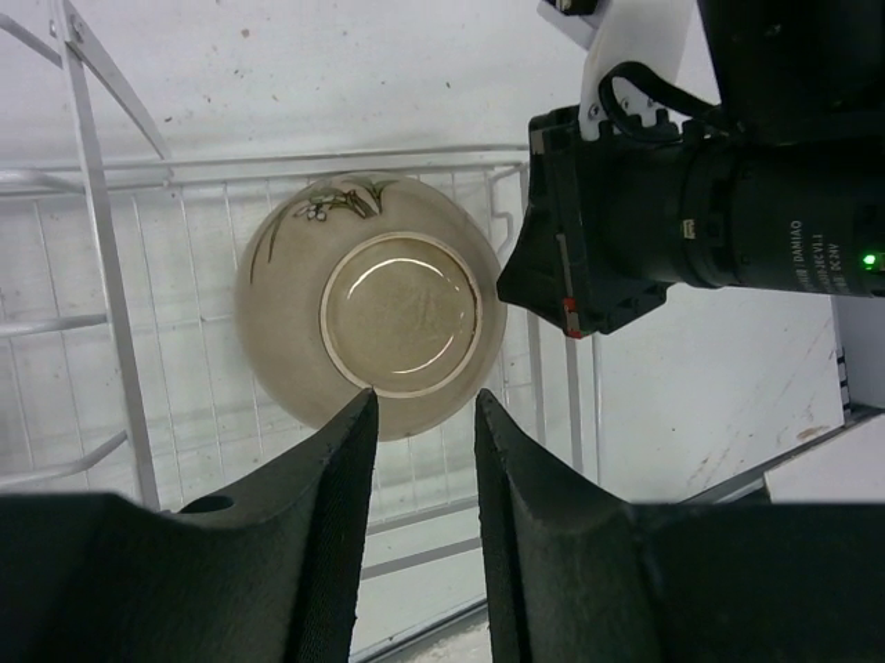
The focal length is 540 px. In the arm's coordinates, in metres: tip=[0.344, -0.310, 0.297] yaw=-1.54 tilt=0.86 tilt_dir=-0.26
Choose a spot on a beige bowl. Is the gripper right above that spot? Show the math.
Beige bowl: pixel (367, 276)
Where the gripper would land: (343, 371)
Offset right in the image ≈ 0.013 m
Offset up in the image ≈ 0.051 m
Image right, in the arm's axes = (cos(yaw), sin(yaw)) = (cos(-1.54), sin(-1.54)) = (0.031, -1.000)
Image up, in the arm's axes = (-sin(yaw), cos(yaw)) = (1.000, 0.031)
Move = offset right · image right + offset up · image up = 0.013 · (0.031, -1.000) + 0.051 · (1.000, 0.031) = (0.051, -0.011) m
New position = tip + move = (0.344, -0.310) + (0.051, -0.011) = (0.395, -0.321) m
Distance to move = √(0.051² + (-0.011)²) = 0.052 m
Lined up (within 0.02 m)? 0.052 ≥ 0.02, so no
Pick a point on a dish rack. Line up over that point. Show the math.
Dish rack: pixel (120, 346)
Where the gripper would land: (343, 371)
Offset right in the image ≈ -0.083 m
Offset up in the image ≈ 0.021 m
Image right, in the arm's axes = (cos(yaw), sin(yaw)) = (cos(-1.54), sin(-1.54)) = (0.031, -1.000)
Image up, in the arm's axes = (-sin(yaw), cos(yaw)) = (1.000, 0.031)
Move = offset right · image right + offset up · image up = -0.083 · (0.031, -1.000) + 0.021 · (1.000, 0.031) = (0.018, 0.084) m
New position = tip + move = (0.344, -0.310) + (0.018, 0.084) = (0.362, -0.226) m
Distance to move = √(0.018² + 0.084²) = 0.086 m
Lined up before moving (within 0.02 m)? 0.086 ≥ 0.02, so no
